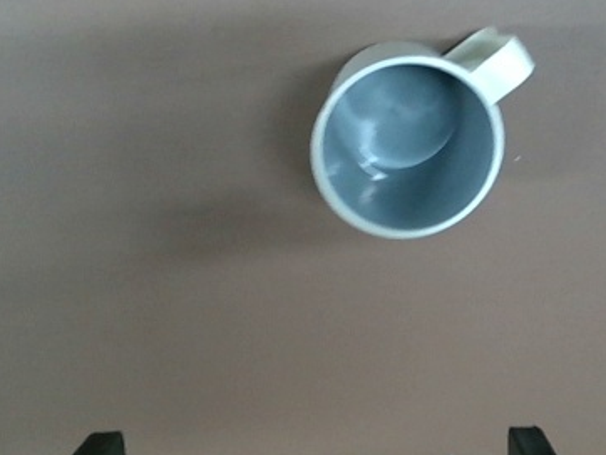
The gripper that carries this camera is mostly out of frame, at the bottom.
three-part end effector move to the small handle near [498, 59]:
2.8 in right; 4.2 in up; 5.1 in forward
